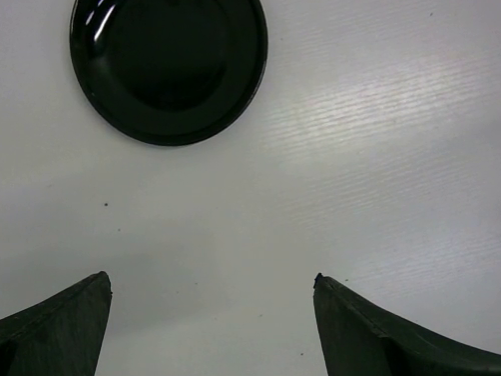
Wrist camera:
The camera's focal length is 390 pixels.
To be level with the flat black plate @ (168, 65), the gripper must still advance 21.9 centimetres.
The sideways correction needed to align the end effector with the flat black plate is 4.0 centimetres left.
